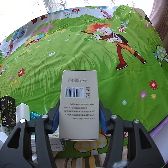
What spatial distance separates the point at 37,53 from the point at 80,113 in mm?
261

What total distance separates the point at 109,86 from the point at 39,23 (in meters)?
0.50

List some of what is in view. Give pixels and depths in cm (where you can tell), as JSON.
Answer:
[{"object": "purple-rimmed white container", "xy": [166, 134]}, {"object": "striped cushion", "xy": [85, 160]}, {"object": "tall beige box", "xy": [78, 103], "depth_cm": 9.7}]

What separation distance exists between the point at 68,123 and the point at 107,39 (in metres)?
0.26

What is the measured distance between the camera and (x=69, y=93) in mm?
102

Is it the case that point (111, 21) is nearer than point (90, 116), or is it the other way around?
point (90, 116)

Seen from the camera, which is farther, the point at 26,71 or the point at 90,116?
the point at 26,71

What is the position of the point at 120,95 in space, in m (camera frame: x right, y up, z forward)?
(0.077, -0.025, 0.153)

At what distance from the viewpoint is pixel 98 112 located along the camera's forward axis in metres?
0.09

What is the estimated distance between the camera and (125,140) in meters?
0.12

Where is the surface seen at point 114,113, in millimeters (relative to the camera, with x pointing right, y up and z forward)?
(59, -59, 141)

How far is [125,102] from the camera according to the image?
0.481 feet

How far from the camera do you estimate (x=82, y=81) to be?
10.8cm

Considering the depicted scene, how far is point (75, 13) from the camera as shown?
1.022 ft

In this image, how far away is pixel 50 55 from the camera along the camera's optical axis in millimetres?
218

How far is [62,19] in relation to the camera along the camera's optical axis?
12.01 inches

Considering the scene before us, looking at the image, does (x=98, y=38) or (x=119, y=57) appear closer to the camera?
(x=119, y=57)

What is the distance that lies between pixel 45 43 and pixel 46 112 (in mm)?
250
